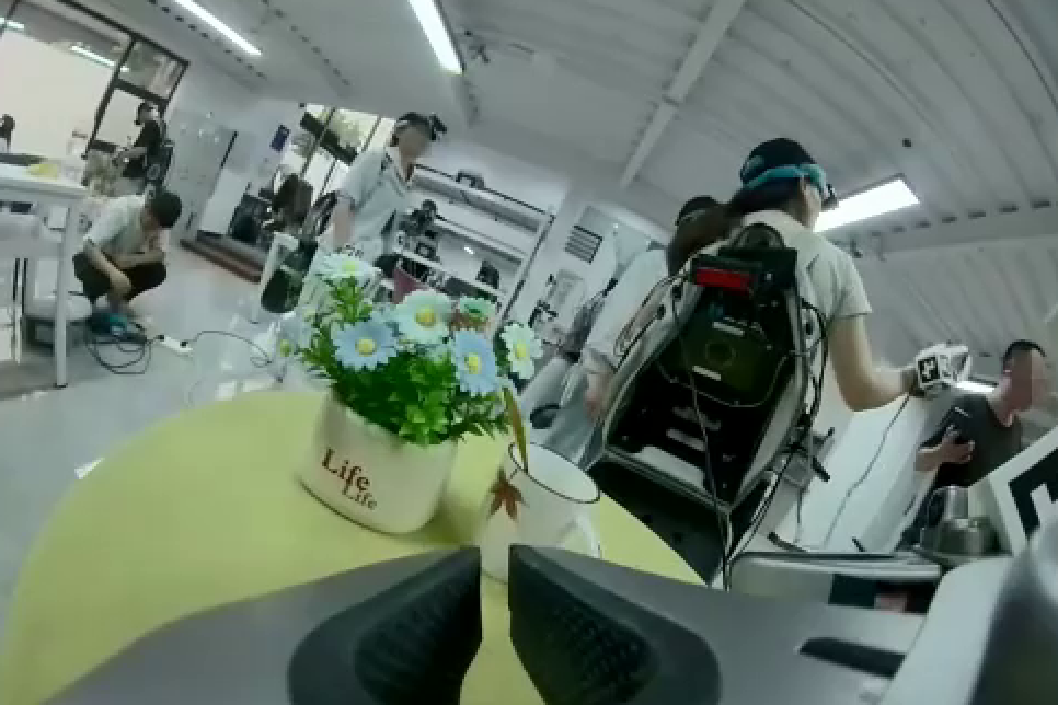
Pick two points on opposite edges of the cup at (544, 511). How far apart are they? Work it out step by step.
Real size ≈ 7.8 cm
Endpoints: (483, 514), (591, 510)
Size in the image = sqrt((591 - 483)^2 + (514 - 510)^2) = 108 px
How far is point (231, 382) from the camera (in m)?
1.671
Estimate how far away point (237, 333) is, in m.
2.227
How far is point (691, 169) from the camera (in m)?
2.712
